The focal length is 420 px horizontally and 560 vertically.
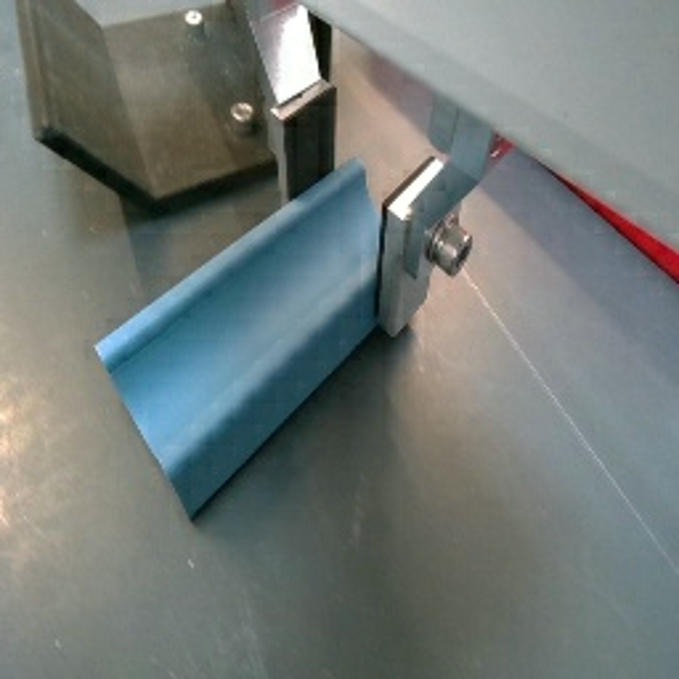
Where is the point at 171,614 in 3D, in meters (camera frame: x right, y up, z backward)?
(-0.040, -0.051, -0.101)

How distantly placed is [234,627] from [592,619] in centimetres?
9.2

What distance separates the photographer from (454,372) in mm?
139

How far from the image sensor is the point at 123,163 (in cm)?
15.5

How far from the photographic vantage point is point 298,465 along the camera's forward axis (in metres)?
0.121

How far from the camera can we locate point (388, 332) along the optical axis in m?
0.139

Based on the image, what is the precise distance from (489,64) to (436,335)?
88 mm

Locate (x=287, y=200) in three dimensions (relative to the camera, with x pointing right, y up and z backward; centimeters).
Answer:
(-1.7, 3.9, -15.6)

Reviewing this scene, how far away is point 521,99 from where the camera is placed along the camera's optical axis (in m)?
0.064

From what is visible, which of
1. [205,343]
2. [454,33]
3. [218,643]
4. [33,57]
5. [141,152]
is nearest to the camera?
[454,33]

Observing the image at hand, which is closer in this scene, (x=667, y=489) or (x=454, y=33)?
(x=454, y=33)

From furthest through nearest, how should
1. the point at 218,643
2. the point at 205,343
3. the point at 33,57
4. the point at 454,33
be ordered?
the point at 33,57 > the point at 205,343 > the point at 218,643 > the point at 454,33

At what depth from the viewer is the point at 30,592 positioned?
0.102 metres

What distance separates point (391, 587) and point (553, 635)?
4.2 cm

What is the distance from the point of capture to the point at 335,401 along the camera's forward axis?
0.432 feet

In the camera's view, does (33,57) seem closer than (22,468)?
No

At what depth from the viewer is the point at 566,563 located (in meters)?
0.112

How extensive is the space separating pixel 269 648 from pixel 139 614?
0.033 m

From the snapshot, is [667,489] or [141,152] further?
[141,152]

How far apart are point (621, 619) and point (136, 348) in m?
0.140

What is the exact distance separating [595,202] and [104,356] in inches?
7.84

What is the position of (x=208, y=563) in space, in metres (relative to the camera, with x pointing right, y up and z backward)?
(-0.032, -0.044, -0.107)

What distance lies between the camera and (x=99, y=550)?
10.7cm
